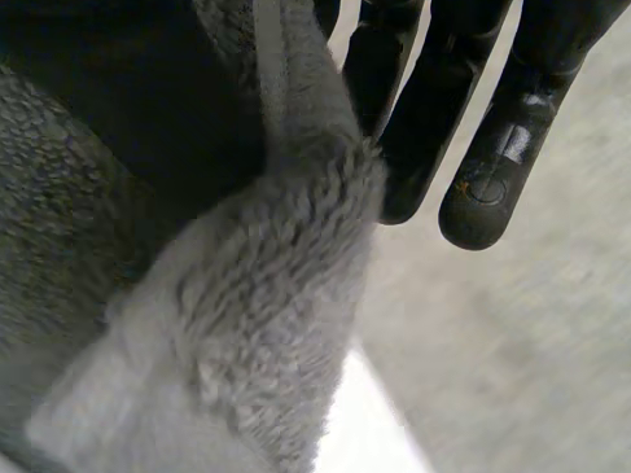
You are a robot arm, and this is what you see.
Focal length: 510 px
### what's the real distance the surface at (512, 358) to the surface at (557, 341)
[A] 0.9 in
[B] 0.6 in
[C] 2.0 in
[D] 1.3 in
C

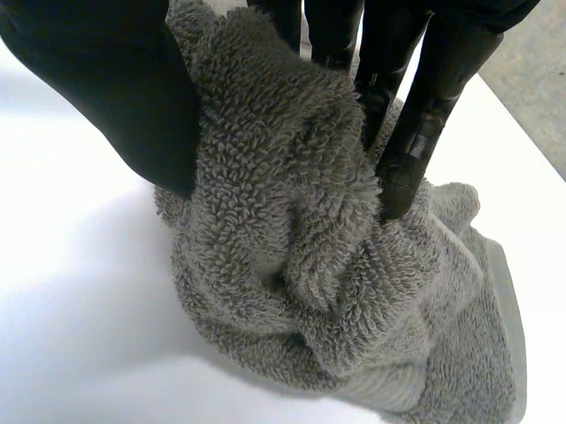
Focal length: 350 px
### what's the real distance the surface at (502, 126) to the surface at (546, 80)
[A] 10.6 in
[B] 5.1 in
B

